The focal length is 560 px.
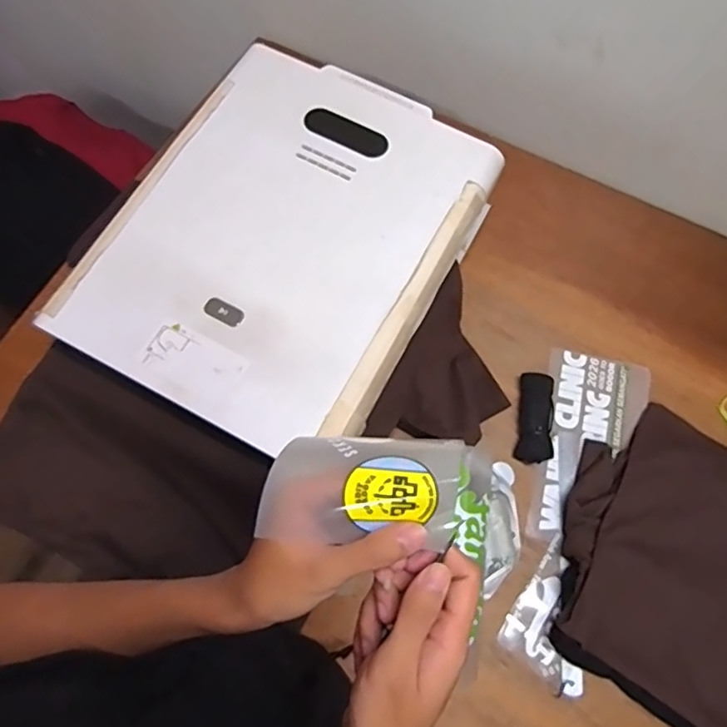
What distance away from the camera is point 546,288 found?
89.7cm

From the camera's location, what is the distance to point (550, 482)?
0.781 metres

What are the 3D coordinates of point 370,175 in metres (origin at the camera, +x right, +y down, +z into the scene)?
(0.009, -0.249, 0.740)

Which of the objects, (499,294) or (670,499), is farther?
(499,294)

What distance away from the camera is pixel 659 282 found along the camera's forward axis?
0.902 m

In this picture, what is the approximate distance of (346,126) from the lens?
0.760 m

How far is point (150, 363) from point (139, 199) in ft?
0.747

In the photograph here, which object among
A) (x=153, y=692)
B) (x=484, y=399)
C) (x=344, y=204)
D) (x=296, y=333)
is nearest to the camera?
(x=153, y=692)

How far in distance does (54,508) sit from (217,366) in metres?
0.330

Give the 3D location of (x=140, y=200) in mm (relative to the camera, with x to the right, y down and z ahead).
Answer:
(-287, -210, 717)

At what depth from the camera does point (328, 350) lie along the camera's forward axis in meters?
0.650

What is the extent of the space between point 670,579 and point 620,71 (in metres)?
0.742

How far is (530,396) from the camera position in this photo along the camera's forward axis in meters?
0.802

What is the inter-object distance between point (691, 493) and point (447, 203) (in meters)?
0.529

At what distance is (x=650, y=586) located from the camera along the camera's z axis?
0.699 meters

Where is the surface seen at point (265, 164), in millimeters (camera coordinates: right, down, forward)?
(-129, -264, 739)

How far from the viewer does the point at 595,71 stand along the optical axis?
2.904ft

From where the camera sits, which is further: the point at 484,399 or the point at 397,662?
the point at 484,399

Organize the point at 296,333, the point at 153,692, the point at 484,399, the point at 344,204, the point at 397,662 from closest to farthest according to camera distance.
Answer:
the point at 397,662 < the point at 153,692 < the point at 296,333 < the point at 344,204 < the point at 484,399

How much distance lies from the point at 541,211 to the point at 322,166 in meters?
0.411

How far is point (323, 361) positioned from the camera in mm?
646

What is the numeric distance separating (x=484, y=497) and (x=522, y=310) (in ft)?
1.054

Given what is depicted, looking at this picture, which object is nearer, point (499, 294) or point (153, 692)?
point (153, 692)
